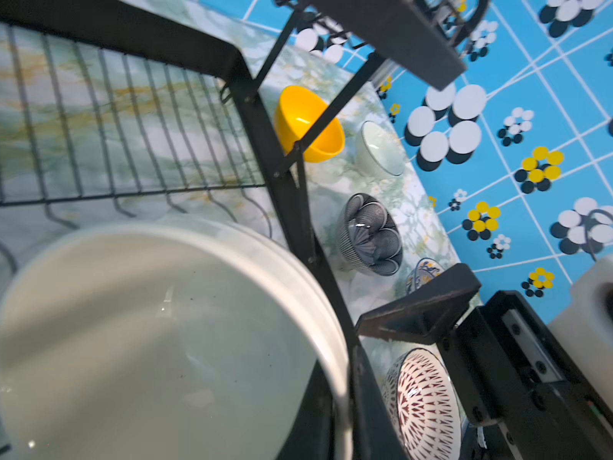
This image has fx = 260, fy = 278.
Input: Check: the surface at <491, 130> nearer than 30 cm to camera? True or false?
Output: false
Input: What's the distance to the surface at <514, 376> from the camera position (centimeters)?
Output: 13.8 cm
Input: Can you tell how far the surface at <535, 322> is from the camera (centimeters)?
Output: 13.8 cm
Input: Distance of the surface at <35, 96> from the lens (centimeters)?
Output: 23.2 cm
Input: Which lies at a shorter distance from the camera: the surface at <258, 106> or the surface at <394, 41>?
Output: the surface at <394, 41>
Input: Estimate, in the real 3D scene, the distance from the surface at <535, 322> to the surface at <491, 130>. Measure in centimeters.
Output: 58.5 cm
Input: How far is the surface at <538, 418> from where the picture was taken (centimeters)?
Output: 12.4 cm
